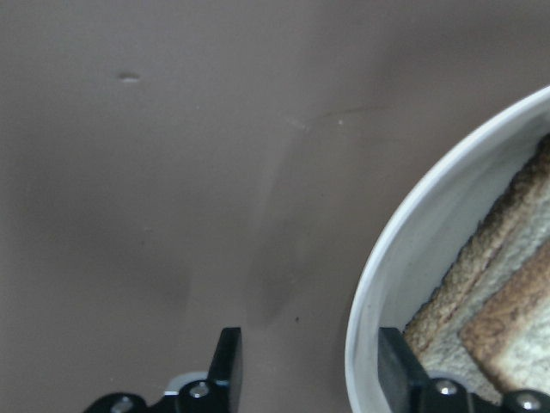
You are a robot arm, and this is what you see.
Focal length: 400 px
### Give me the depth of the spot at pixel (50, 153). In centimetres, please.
14.3

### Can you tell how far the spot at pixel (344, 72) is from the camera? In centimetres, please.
14.4

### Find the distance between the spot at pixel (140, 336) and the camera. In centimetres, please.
17.1

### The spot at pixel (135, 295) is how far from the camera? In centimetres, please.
16.4

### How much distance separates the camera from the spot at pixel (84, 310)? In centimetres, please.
16.4

